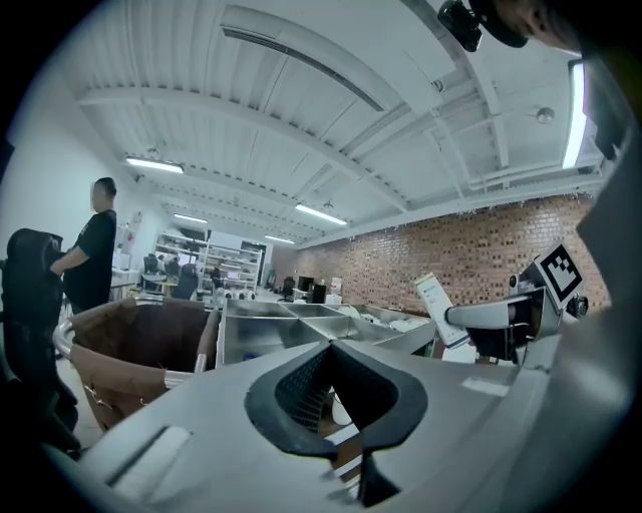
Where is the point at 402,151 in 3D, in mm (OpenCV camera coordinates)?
(1024, -1347, 1578)

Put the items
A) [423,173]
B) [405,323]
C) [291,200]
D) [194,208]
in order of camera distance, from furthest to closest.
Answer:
[194,208] → [291,200] → [423,173] → [405,323]

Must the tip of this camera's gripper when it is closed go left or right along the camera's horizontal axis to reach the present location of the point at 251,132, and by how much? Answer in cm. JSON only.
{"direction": "left", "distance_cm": 94.2}

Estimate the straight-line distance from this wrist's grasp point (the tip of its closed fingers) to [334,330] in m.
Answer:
0.45

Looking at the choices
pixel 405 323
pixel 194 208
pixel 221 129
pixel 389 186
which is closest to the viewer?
pixel 405 323

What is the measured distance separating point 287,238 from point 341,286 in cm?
244.5

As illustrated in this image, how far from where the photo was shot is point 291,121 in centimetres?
140.2

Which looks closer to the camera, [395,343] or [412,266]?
[395,343]

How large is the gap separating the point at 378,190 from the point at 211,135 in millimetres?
2659

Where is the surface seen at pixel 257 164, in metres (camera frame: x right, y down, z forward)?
(-1.095, -1.546, 2.199)

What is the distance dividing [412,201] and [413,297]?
5.892ft

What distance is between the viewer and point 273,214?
13.978 ft

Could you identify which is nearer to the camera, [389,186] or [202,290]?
[389,186]

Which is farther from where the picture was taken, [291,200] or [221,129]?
[291,200]

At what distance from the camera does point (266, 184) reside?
9.178ft

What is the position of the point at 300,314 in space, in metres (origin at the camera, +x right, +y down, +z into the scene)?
(-0.100, 0.259, 0.654)

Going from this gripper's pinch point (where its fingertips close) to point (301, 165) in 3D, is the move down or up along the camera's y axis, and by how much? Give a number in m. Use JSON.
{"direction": "up", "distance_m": 1.501}

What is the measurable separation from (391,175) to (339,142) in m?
0.98

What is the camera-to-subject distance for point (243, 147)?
1.81 metres

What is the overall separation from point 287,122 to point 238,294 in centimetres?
359.6

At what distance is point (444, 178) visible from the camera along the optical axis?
179.2 cm

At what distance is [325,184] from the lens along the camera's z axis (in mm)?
2613

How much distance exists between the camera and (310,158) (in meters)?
2.01

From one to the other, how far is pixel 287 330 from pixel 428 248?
8.526 feet

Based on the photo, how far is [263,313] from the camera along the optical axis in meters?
0.59

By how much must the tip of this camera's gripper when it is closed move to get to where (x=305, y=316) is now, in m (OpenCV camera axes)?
(-0.087, 0.220, 0.555)

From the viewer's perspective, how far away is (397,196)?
8.134 ft
